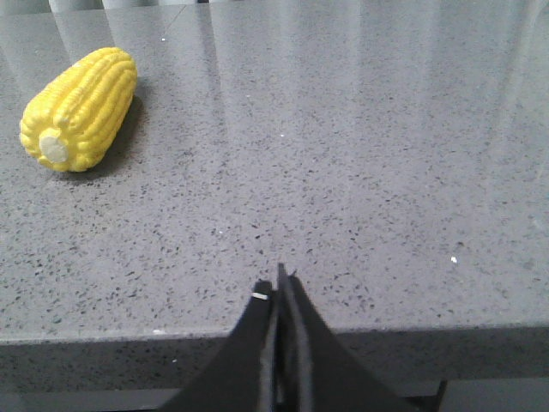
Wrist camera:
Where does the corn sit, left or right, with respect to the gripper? left
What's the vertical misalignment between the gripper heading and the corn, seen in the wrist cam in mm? 25 up
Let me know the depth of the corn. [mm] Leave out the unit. 245
